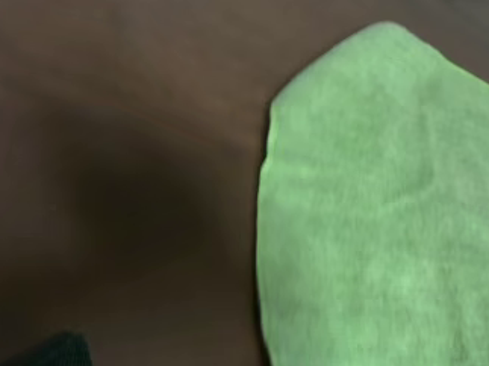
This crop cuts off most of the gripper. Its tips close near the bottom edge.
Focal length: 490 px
Input: If I wanted my jaws lined up with the cloth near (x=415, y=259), how far would I slide sideways?
Output: The sideways correction needed to align the end effector with the cloth is 7.0 cm right.
Input: Report the depth value at the cloth.
Output: From the lens, the cloth is about 33.1 cm away.
